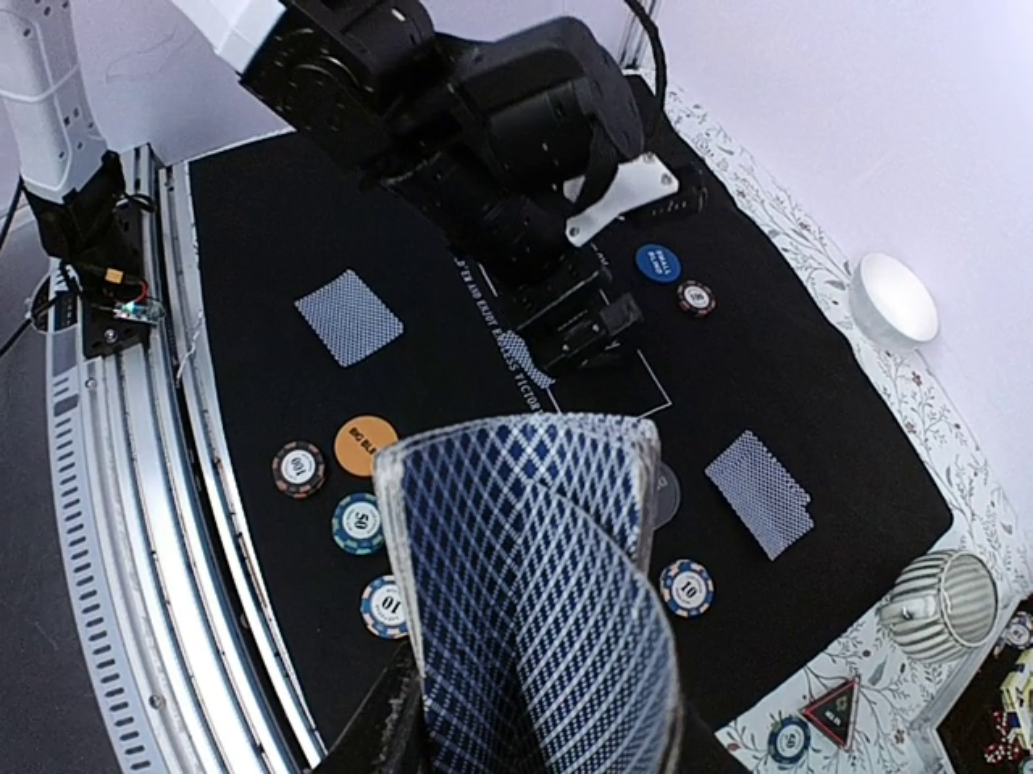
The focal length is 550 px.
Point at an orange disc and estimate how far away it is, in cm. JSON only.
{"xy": [363, 436], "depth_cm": 40.2}
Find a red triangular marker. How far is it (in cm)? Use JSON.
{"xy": [830, 713], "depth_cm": 33.8}
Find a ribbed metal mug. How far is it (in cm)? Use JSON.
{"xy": [938, 613], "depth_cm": 32.0}
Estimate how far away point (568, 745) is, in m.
0.062
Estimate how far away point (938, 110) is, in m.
0.413
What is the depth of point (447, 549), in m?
0.066
